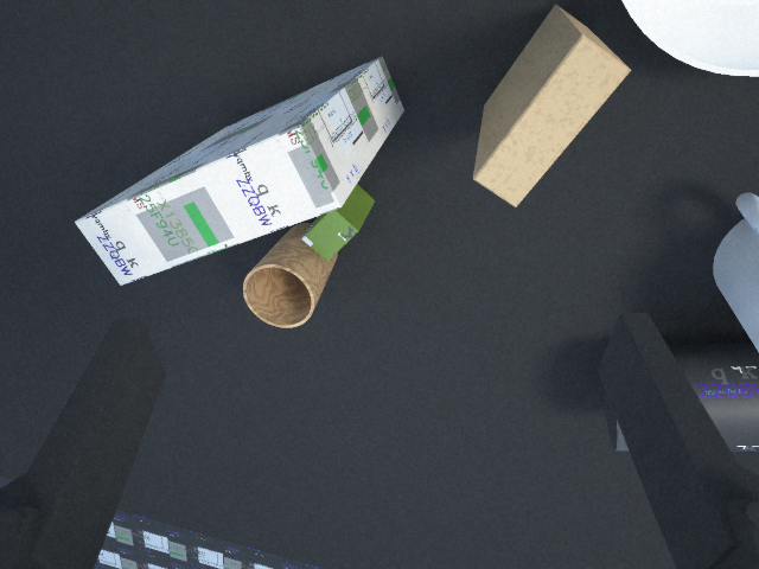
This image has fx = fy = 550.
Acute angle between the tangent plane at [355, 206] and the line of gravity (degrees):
0°
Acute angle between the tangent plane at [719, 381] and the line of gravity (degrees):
32°
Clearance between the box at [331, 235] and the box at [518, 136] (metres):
0.096m
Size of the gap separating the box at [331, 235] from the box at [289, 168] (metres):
0.029m
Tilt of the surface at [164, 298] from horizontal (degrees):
0°
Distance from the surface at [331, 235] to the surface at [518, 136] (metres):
0.157m
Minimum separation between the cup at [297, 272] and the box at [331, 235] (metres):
0.010m
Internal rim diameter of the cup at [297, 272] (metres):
0.044m
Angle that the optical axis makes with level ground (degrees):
57°
